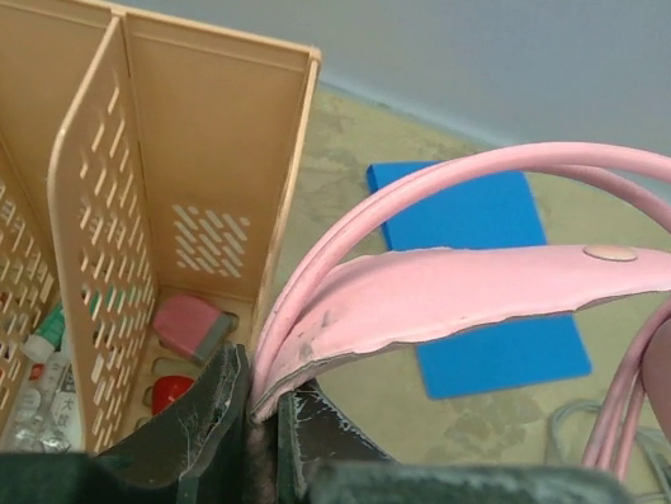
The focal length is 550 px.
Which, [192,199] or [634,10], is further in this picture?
[634,10]

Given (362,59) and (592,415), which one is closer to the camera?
(592,415)

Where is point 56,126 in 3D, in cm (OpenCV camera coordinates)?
(-14.7, -6.6, 27.7)

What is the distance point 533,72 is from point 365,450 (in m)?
0.535

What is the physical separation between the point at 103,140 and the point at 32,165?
0.389 feet

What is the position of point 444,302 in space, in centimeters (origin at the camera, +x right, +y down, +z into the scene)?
(2.2, 1.0, 11.4)

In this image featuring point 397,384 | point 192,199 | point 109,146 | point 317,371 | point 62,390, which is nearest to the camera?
point 317,371

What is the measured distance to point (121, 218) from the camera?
0.271 metres

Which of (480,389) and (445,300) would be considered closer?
(445,300)

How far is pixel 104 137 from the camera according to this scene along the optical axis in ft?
0.720

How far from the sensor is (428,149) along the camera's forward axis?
0.583 metres

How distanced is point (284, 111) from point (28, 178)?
176 millimetres

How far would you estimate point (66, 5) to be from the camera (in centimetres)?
21.4

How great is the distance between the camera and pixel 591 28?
1.616 feet

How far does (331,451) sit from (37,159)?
293mm

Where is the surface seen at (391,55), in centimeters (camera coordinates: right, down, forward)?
(5.6, -20.0, 56.5)

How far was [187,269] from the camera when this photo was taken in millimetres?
401

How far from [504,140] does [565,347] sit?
0.774 ft

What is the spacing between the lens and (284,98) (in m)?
0.244

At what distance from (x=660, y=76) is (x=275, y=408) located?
0.546m

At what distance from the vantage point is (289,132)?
0.262 m

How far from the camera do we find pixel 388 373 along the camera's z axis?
1.490 feet

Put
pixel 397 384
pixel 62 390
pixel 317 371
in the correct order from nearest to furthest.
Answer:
pixel 317 371 < pixel 62 390 < pixel 397 384
